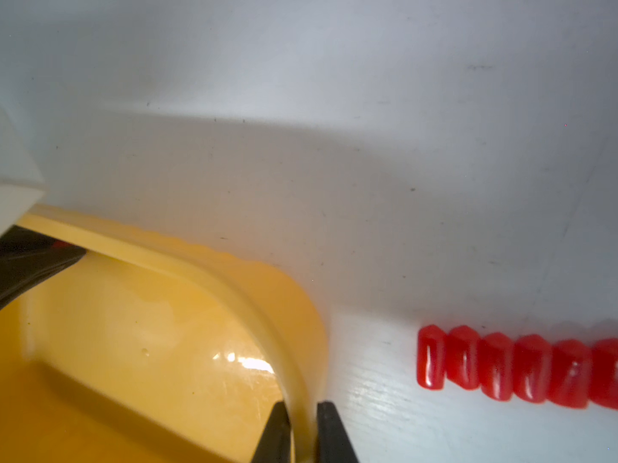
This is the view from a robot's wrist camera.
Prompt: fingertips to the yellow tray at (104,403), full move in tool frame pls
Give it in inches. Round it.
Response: left 5 in, down 3 in, forward 3 in

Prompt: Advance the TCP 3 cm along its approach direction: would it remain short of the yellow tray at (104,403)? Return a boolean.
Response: true

